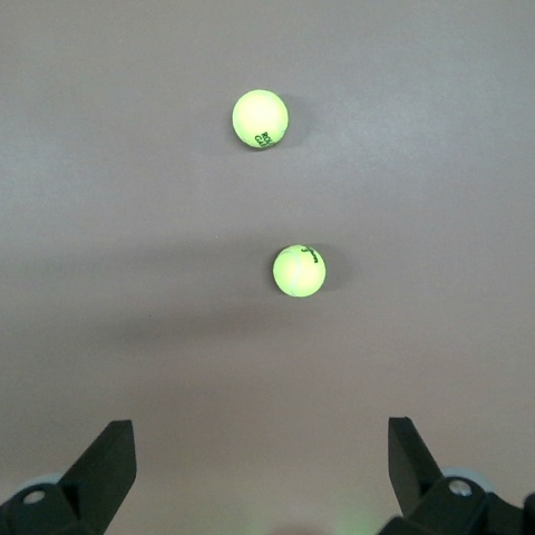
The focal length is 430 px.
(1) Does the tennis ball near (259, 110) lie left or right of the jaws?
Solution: left
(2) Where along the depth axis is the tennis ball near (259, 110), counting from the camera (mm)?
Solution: about 492 millimeters
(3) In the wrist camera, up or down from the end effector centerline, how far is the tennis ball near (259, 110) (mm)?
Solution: up 201 millimeters
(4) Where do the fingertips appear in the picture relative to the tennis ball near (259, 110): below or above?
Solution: below
